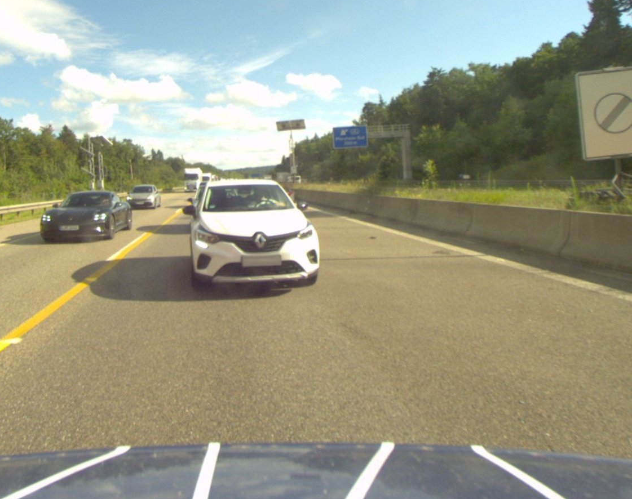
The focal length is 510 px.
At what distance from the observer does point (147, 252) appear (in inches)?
470

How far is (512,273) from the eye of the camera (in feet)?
30.7

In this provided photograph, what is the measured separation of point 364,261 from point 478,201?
186 inches

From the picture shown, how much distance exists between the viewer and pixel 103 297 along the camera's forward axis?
7348 mm

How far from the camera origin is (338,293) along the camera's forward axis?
7.76 m

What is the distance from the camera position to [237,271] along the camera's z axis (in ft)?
22.1

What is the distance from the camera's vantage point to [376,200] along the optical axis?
69.5ft

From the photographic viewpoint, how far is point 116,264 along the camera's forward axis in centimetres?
1018

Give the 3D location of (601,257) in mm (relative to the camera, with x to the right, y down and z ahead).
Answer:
(4577, 50, 9777)

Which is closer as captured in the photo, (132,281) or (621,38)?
(132,281)

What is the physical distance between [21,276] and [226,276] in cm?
484

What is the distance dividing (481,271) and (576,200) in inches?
101

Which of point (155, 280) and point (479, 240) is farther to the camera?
point (479, 240)

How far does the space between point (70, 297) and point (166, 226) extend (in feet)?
38.4

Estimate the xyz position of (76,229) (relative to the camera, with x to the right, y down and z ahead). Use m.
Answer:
(-6.37, -0.49, 12.63)

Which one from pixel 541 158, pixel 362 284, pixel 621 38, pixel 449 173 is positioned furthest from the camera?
pixel 621 38

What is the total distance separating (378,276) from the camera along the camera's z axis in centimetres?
907

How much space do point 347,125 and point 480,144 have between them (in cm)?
1886

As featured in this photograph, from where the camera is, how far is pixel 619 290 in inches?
325

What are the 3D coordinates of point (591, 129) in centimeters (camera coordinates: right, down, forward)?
(478, -224, 1024)

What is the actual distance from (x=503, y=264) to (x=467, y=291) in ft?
8.12

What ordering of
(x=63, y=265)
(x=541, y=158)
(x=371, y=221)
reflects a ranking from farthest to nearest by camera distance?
1. (x=541, y=158)
2. (x=371, y=221)
3. (x=63, y=265)

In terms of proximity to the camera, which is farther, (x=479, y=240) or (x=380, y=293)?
(x=479, y=240)
